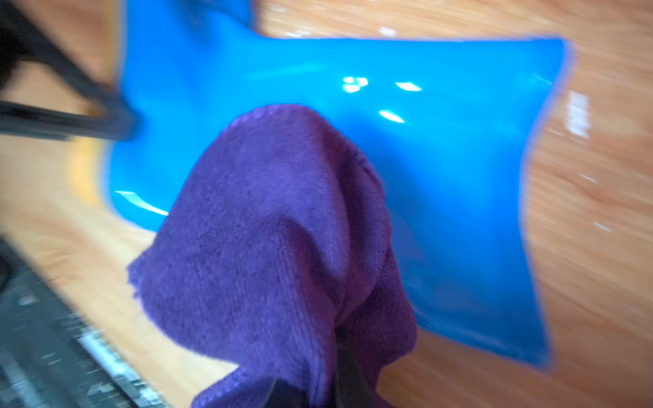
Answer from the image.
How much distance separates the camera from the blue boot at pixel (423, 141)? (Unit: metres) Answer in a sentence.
The z-distance from the camera to the blue boot at pixel (423, 141) is 0.157 metres.

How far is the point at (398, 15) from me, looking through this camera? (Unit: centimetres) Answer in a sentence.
The depth of the point at (398, 15) is 18.7 centimetres.

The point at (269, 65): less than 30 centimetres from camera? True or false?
true

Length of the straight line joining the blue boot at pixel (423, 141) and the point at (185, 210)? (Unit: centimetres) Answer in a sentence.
The blue boot at pixel (423, 141) and the point at (185, 210) are 14.8 centimetres apart.

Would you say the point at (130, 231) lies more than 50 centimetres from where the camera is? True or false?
false

